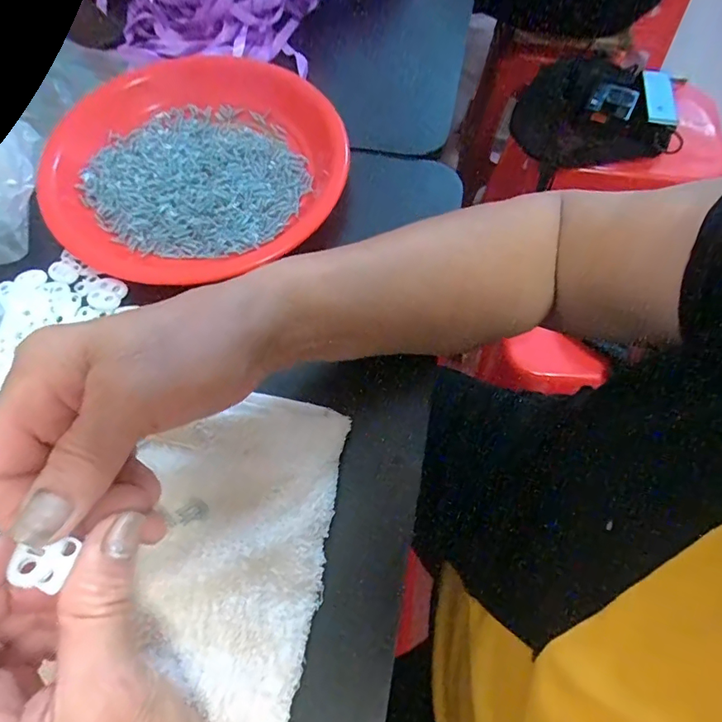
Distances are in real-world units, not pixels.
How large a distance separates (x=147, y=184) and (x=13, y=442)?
0.840ft

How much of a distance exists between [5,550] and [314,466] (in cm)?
14.3

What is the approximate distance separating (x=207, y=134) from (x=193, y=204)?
0.076 meters

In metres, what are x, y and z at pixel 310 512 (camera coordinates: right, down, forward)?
(-0.027, 0.081, 0.257)

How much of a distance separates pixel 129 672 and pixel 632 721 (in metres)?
0.189

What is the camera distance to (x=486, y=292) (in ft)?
0.922

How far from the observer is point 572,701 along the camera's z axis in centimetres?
21.0

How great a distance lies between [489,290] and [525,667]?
198 mm

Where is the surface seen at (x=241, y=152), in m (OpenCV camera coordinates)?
(-0.095, -0.167, 0.384)

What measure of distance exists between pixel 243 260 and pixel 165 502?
17.1 centimetres

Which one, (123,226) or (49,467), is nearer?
(49,467)

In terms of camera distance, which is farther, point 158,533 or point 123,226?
point 123,226

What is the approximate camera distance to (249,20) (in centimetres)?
44.6

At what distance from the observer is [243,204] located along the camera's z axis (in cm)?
36.4

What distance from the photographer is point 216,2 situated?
444 millimetres

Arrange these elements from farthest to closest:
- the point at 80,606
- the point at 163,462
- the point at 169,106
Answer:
the point at 169,106, the point at 163,462, the point at 80,606

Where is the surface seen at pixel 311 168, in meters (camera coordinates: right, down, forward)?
(-0.039, -0.155, 0.385)

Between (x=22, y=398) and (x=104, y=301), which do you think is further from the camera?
(x=104, y=301)

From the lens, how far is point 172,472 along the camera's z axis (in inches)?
10.80

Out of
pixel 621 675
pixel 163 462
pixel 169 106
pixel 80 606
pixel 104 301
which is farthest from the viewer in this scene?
pixel 169 106

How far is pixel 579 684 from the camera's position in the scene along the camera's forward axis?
0.211 metres

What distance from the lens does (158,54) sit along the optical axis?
442mm

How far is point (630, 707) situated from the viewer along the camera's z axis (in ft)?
0.627
